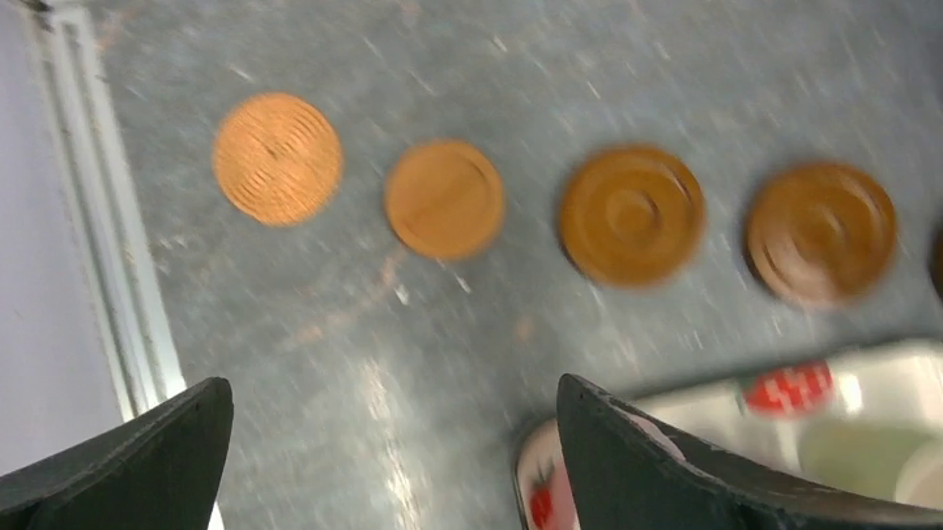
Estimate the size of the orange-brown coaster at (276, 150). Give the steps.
Real size ≈ 10.0 cm
Edge pixels: (224, 122), (330, 193)
Size in the image = sqrt((330 - 224)^2 + (193 - 122)^2) = 128 px
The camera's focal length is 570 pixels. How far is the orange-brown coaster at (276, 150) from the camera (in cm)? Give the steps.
Depth = focal length * real size / size in the image = 570 * 10.0 / 128 = 44.5 cm
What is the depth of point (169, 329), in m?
0.443
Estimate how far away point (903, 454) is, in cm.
33.8
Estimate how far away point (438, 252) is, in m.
0.430
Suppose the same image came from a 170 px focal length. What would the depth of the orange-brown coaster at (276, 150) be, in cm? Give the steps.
Depth = focal length * real size / size in the image = 170 * 10.0 / 128 = 13.3 cm
